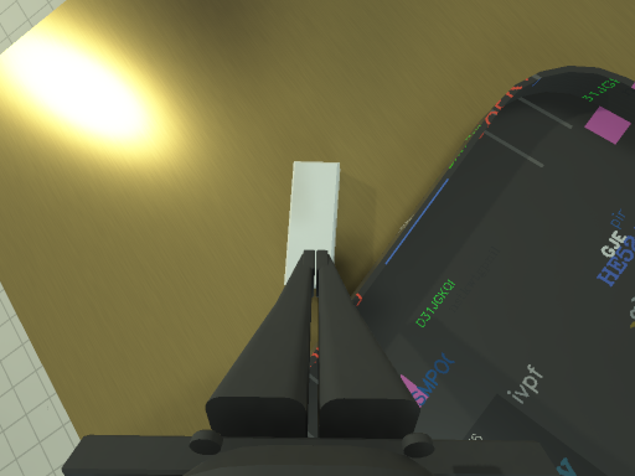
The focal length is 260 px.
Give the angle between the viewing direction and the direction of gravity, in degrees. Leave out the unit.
8
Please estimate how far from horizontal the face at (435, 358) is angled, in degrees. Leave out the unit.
0
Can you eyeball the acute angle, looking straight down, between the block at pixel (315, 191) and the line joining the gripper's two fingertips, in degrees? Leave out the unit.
87
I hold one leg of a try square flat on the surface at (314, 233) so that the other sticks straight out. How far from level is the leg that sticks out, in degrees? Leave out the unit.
90
